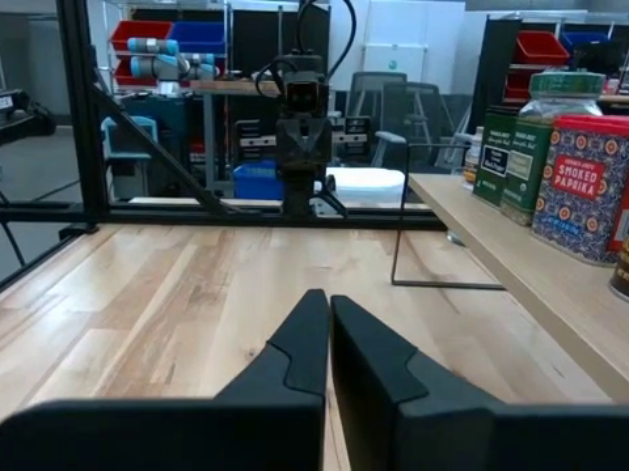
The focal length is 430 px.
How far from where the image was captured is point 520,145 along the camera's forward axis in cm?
33.1

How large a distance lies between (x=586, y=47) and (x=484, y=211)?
5115 mm

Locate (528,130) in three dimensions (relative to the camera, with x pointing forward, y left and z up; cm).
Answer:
(32.0, -15.7, 7.7)

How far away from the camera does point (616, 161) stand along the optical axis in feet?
0.82

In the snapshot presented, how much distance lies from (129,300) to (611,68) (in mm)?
5305

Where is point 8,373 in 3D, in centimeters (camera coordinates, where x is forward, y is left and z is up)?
(35.3, 27.0, -12.2)

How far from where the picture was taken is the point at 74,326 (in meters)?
0.43

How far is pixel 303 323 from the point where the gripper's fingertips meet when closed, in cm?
2.5

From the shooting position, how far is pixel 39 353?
382 millimetres

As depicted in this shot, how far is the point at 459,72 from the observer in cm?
516.9

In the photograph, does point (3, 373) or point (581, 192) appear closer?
point (581, 192)

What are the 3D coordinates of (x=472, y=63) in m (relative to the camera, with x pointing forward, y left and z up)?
(5.142, -1.867, 2.044)

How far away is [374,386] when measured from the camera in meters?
0.07

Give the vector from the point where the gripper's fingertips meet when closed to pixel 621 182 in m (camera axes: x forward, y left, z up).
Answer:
(0.136, -0.168, 0.049)

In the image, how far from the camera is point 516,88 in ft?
15.61

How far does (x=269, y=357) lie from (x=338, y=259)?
0.56m

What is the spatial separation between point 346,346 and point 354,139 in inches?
20.99

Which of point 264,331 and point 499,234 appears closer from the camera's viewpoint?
point 499,234

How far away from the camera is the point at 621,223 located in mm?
251

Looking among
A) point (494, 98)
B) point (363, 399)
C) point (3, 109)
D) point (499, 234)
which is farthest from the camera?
point (494, 98)

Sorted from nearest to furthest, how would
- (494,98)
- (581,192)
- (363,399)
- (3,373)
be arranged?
(363,399) → (581,192) → (3,373) → (494,98)

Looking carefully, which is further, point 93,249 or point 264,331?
point 93,249

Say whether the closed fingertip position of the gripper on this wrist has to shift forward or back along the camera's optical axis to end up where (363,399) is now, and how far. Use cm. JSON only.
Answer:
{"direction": "back", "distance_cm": 3.5}

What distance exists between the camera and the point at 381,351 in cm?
7.4

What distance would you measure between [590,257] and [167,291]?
0.43m

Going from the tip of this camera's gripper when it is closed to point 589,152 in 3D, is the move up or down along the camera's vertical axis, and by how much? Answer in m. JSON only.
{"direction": "up", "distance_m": 0.070}

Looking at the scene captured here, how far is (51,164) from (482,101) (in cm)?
478.8
